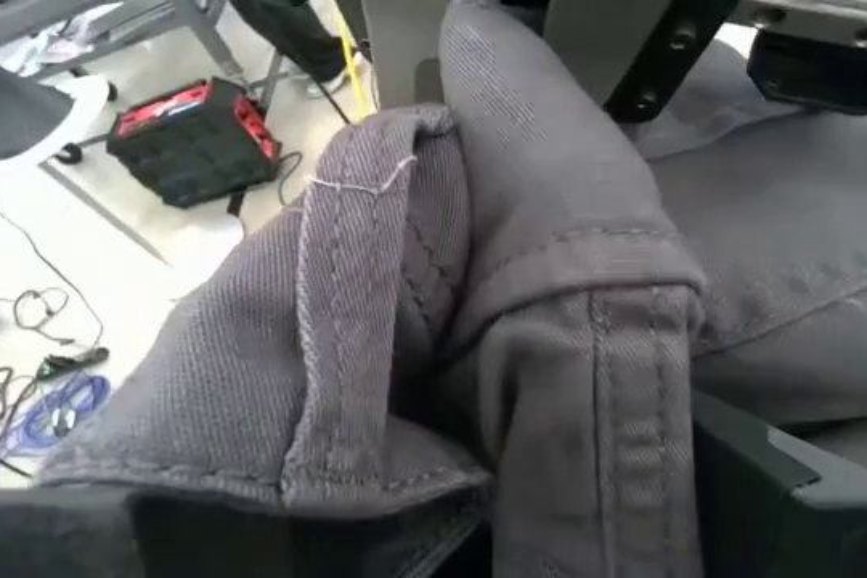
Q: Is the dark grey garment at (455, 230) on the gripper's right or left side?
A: left
